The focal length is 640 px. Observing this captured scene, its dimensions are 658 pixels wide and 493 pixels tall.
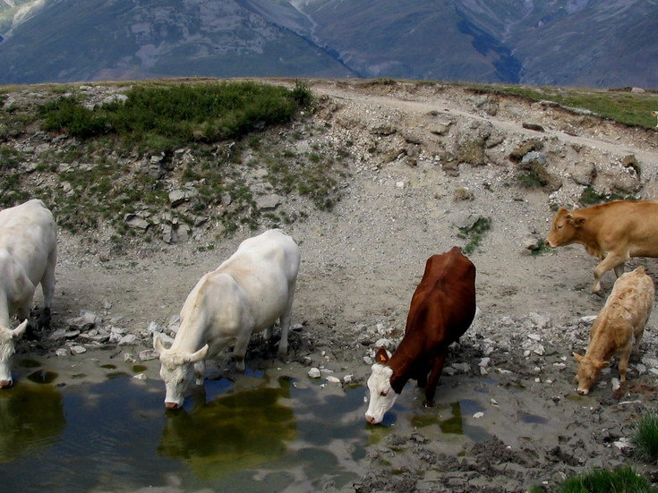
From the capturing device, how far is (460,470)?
8789 millimetres

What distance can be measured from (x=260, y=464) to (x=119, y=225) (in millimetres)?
10865

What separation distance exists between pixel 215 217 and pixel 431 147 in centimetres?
823

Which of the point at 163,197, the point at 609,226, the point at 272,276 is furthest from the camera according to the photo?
the point at 163,197

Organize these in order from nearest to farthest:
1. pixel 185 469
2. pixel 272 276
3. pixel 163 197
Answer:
pixel 185 469
pixel 272 276
pixel 163 197

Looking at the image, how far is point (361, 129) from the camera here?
23.0m

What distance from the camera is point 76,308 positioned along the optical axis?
1429cm

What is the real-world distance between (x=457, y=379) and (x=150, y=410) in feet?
17.1

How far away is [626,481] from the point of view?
7.70 m

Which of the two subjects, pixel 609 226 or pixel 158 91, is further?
pixel 158 91

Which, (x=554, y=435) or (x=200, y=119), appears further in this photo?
(x=200, y=119)

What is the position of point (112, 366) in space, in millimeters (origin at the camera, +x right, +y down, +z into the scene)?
(-3941, 2172, 11807)

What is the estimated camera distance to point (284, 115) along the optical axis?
22651 mm

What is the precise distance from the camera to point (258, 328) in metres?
11.4

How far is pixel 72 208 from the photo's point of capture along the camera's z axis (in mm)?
18485

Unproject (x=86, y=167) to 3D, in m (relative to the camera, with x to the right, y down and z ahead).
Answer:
(-7.61, -2.48, 20.02)

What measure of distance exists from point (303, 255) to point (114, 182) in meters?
6.48

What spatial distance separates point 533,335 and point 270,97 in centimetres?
1402

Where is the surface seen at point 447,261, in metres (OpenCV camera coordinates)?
(2.20, 0.28, 11.89)

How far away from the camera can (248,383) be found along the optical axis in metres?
11.2

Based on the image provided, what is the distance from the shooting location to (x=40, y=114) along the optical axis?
21668 millimetres

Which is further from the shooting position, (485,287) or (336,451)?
(485,287)

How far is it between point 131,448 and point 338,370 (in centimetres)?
392
